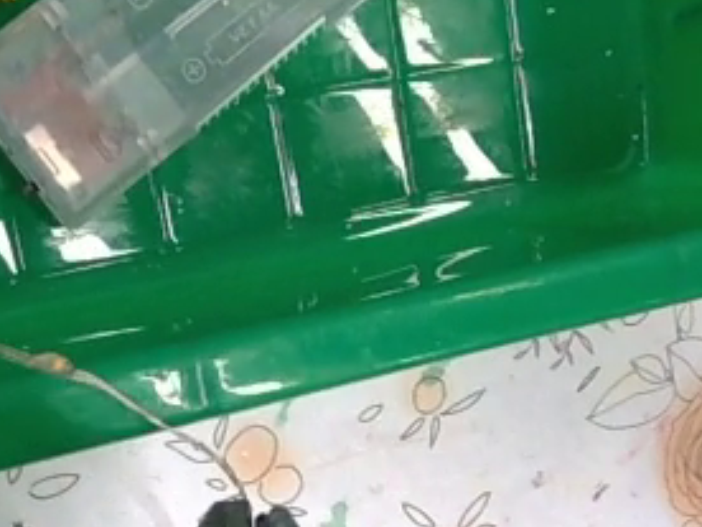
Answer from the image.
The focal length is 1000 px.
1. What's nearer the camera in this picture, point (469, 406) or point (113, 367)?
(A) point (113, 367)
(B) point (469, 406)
A
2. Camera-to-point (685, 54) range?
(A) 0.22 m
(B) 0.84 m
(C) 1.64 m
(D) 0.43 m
A
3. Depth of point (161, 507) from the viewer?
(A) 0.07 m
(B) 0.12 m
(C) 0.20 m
C
